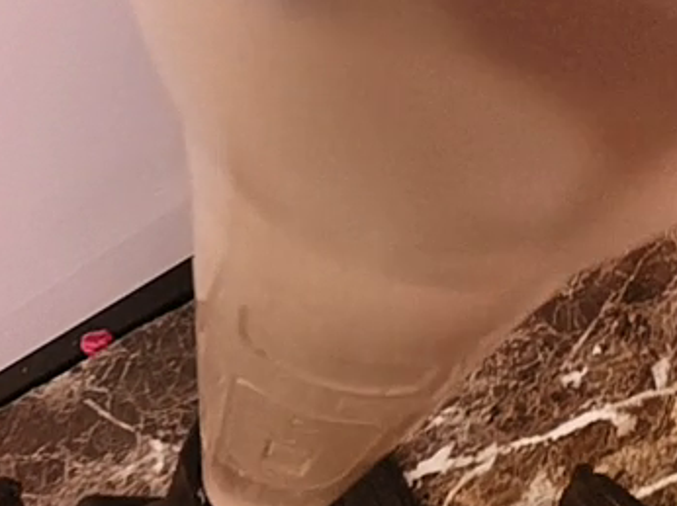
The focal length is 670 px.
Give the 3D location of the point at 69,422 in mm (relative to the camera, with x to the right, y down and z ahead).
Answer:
(-163, 107, 381)

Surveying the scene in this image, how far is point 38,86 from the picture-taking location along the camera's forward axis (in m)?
0.26

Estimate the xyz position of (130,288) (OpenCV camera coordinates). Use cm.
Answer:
(-13.1, 2.4, 41.0)

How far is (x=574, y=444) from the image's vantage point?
0.950ft

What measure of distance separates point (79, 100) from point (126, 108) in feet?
0.08

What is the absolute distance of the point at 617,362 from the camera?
0.970 ft

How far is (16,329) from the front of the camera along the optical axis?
1.293 ft

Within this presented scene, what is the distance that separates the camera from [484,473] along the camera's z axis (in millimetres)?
299

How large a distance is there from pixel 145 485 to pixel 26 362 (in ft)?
0.44

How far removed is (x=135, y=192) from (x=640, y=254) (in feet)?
0.85

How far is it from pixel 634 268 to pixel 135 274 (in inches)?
11.20

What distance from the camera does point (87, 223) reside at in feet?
1.13

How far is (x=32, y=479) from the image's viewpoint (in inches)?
14.77

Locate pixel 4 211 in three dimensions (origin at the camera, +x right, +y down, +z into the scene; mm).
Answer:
(-168, -18, 310)

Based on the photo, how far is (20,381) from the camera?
415 millimetres

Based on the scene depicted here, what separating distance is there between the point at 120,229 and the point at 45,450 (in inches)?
5.96

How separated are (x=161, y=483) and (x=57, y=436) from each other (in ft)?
0.27

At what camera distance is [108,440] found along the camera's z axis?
368 mm
